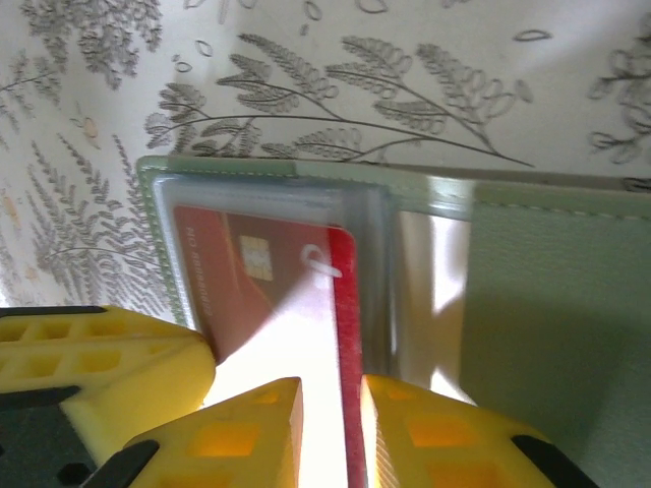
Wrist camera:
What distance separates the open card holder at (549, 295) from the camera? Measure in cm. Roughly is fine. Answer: 7 cm
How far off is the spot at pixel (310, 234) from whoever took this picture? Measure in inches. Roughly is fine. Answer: 3 in
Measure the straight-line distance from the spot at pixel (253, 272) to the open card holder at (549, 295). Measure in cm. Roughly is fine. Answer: 6 cm
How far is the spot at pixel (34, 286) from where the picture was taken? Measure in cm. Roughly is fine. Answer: 25 cm
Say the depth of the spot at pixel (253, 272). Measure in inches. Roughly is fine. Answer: 4 in
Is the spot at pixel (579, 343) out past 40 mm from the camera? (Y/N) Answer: Y
